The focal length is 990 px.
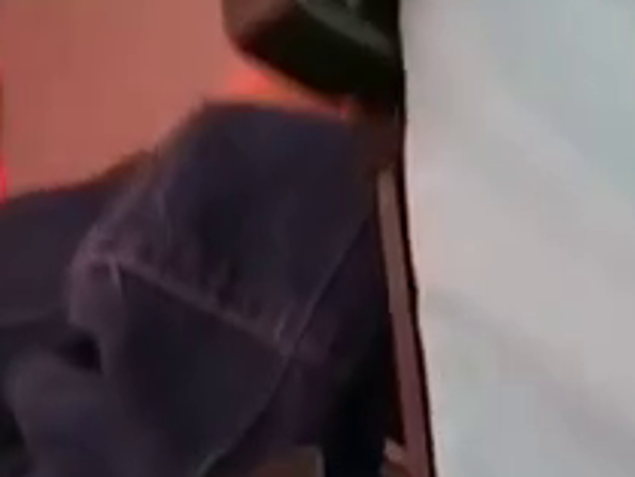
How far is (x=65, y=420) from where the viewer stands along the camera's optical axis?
0.401m

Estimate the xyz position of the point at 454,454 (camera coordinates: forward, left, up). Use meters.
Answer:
(0.242, -0.035, -0.054)

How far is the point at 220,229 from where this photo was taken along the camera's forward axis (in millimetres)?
435

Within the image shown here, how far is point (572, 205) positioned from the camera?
0.241 m

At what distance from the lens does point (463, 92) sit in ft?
0.891

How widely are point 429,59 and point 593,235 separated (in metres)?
0.076

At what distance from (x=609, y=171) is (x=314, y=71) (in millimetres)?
84

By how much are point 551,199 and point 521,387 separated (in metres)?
0.048

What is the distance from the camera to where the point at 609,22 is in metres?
0.248

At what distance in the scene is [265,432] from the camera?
1.271 ft

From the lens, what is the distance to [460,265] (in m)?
0.257

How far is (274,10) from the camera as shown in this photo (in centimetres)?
25.7

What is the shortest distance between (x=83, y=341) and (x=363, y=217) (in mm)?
129

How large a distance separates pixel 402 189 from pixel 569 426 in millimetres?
85

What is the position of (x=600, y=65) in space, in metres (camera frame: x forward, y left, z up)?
(0.246, -0.071, 0.043)

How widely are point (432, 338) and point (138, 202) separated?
0.228 metres

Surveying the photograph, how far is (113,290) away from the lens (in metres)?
0.424

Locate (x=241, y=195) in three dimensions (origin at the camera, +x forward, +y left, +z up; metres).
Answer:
(0.445, 0.032, 0.018)
